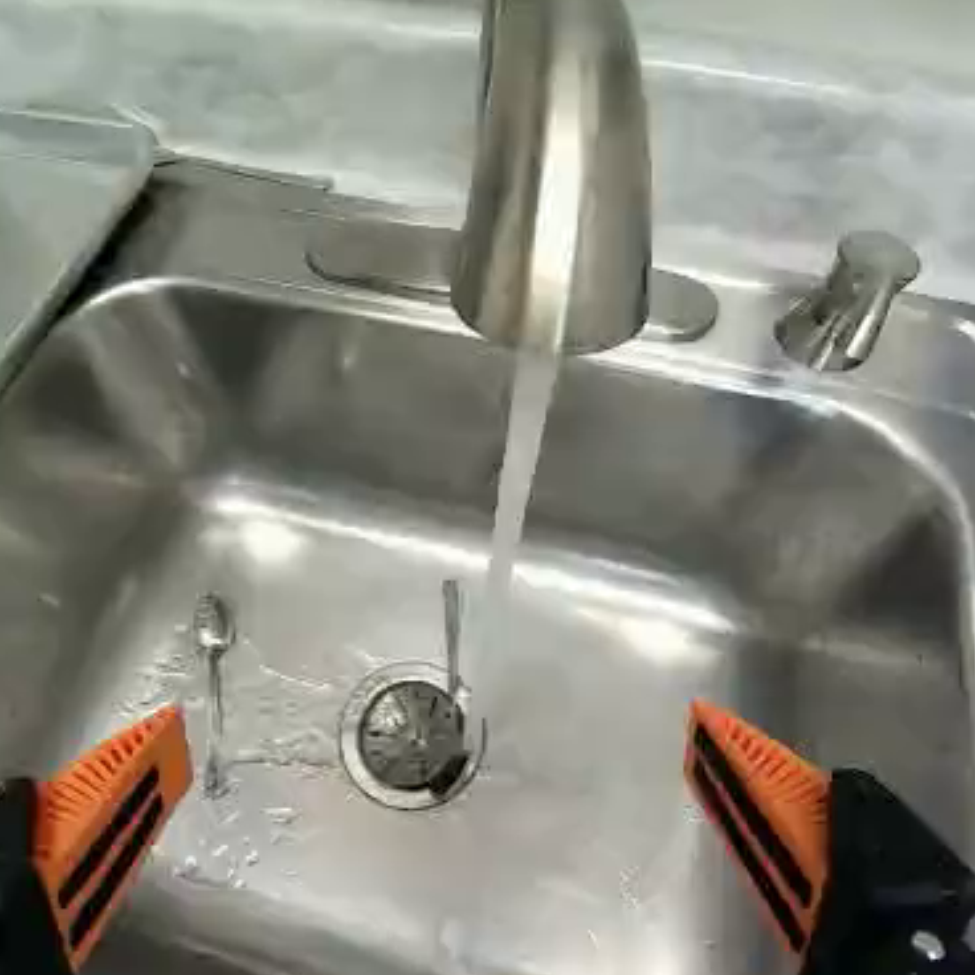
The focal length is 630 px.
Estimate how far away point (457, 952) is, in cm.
43.1
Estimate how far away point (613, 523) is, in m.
0.477
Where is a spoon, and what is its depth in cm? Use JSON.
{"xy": [210, 626], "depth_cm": 51.4}
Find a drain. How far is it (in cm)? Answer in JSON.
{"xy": [398, 732], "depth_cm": 49.9}
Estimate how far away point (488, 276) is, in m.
0.157
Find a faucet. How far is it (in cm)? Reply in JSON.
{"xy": [552, 250], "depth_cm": 15.0}
